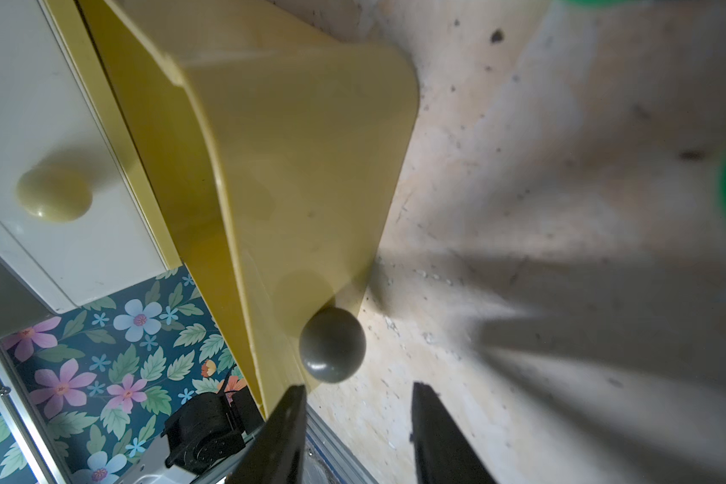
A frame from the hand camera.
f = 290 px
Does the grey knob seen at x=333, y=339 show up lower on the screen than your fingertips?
No.
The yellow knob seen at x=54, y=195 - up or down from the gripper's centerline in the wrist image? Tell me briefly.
Up from the camera's view.
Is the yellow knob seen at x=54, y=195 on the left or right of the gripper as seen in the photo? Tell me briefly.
Easy: left.
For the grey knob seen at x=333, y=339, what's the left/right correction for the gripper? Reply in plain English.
For the grey knob seen at x=333, y=339: 0.3 inches to the left.
